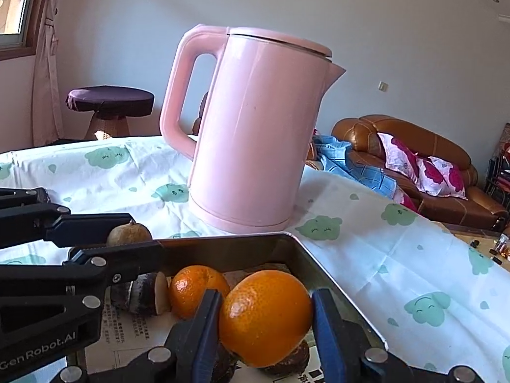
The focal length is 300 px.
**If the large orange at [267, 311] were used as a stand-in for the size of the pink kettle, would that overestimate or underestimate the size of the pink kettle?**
underestimate

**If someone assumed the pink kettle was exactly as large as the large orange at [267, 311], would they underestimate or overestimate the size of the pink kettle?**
underestimate

